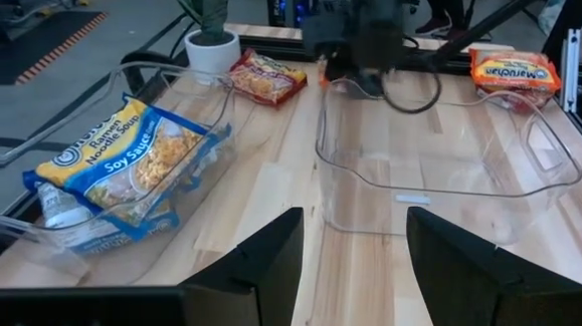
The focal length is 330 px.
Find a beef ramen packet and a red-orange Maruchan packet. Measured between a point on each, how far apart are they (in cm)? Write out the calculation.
Beef ramen packet: at (119, 169), depth ≈ 32.1 cm
Red-orange Maruchan packet: at (266, 80), depth ≈ 59.6 cm
Difference across the image ≈ 18.7 cm
Depth difference = 59.6 - 32.1 = 27.5 cm
Straight-line distance = √(difference across the image² + depth difference²) = √(18.7² + 27.5²) = 33.3 cm
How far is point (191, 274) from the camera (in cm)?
34.0
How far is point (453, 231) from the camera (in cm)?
8.6
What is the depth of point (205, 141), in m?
0.382
